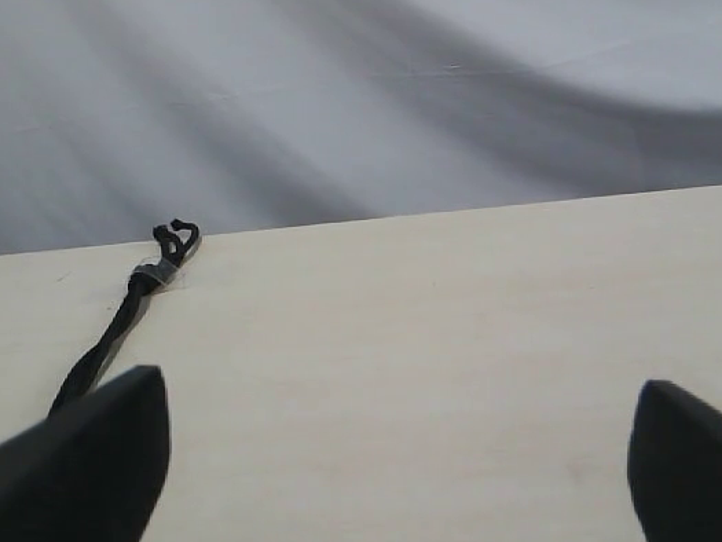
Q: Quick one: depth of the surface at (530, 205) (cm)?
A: 70.1 cm
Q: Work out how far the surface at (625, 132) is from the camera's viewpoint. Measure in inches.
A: 37.6 in
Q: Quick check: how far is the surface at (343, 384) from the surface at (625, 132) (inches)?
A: 26.6 in
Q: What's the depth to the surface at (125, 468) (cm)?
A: 9.5 cm
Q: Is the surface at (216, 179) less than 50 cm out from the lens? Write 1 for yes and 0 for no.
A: 0
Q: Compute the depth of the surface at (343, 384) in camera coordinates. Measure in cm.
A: 47.8 cm
